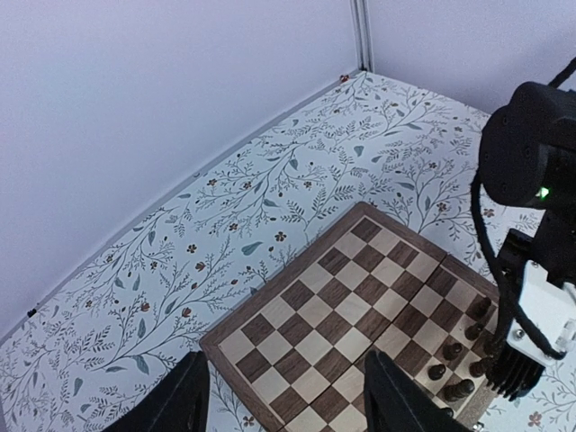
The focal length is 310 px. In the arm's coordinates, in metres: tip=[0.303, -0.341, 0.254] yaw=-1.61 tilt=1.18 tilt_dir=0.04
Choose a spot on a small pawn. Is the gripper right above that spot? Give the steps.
Small pawn: at (451, 351)
Spot straight below the gripper: (328, 411)
Gap right in the image ~ 0.129 m
Gap up in the image ~ 0.043 m
Image right, in the arm's axes = (cos(yaw), sin(yaw)) = (cos(-1.61), sin(-1.61)) = (-0.039, -0.999)
Image up, in the arm's axes = (-sin(yaw), cos(yaw)) = (0.999, -0.039)
Move = gap right * image right + gap up * image up = 0.129 * (-0.039, -0.999) + 0.043 * (0.999, -0.039) = (0.038, -0.131) m
New position = tip + move = (0.303, -0.341) + (0.038, -0.131) = (0.341, -0.472) m
Length of the move = sqrt(0.038**2 + (-0.131)**2) = 0.136 m
Lined up (within 0.02 m)? 0.136 >= 0.02, so no
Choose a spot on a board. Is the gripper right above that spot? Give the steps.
Board: at (373, 287)
Spot straight below the gripper: (328, 411)
Gap right in the image ~ 0.059 m
Gap up in the image ~ 0.134 m
Image right, in the arm's axes = (cos(yaw), sin(yaw)) = (cos(-1.61), sin(-1.61)) = (-0.039, -0.999)
Image up, in the arm's axes = (-sin(yaw), cos(yaw)) = (0.999, -0.039)
Move = gap right * image right + gap up * image up = 0.059 * (-0.039, -0.999) + 0.134 * (0.999, -0.039) = (0.132, -0.064) m
New position = tip + move = (0.303, -0.341) + (0.132, -0.064) = (0.435, -0.405) m
Length of the move = sqrt(0.132**2 + (-0.064)**2) = 0.147 m
Lined up (within 0.02 m)? 0.147 >= 0.02, so no
